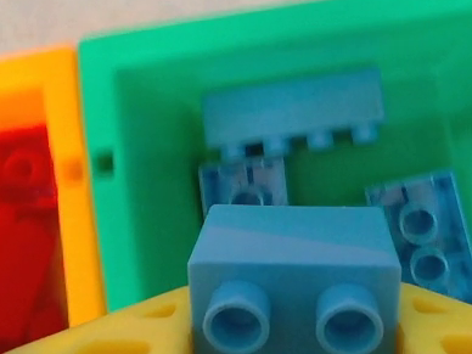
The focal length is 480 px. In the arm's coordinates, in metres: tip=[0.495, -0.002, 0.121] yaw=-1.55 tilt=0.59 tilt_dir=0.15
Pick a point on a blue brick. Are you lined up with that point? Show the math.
Blue brick: pixel (296, 285)
Where the gripper would land: (293, 309)
Gap right in the image ≈ 0.003 m
Gap up in the image ≈ 0.010 m
Image right, in the arm's axes = (cos(yaw), sin(yaw)) = (cos(-1.55), sin(-1.55)) = (0.021, -1.000)
Image up, in the arm's axes = (-sin(yaw), cos(yaw)) = (1.000, 0.021)
Move = gap right × image right + gap up × image up = 0.003 × (0.021, -1.000) + 0.010 × (1.000, 0.021) = (0.010, -0.003) m
New position = tip + move = (0.495, -0.002) + (0.010, -0.003) = (0.505, -0.005) m
Length of the move = √(0.010² + (-0.003)²) = 0.010 m
Lined up (within 0.02 m)? 0.010 < 0.02, so yes
